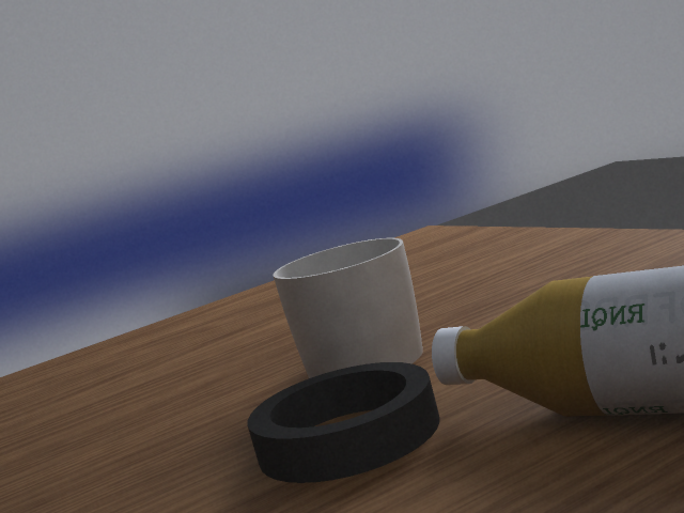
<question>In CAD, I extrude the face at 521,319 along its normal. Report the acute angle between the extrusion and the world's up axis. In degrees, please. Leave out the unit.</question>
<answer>44</answer>
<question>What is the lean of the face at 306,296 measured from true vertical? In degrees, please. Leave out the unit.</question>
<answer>1</answer>
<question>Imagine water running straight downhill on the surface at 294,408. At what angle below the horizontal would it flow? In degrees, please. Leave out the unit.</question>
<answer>90</answer>
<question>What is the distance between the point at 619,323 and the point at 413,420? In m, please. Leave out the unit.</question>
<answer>0.12</answer>
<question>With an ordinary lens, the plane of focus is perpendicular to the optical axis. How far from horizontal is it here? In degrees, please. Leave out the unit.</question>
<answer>80</answer>
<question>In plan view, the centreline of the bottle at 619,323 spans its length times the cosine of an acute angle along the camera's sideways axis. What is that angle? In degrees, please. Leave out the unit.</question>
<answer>30</answer>
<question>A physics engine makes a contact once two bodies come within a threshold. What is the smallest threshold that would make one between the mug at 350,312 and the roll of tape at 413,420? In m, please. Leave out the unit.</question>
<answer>0.04</answer>
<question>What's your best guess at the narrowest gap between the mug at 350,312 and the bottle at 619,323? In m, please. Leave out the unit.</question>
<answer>0.09</answer>
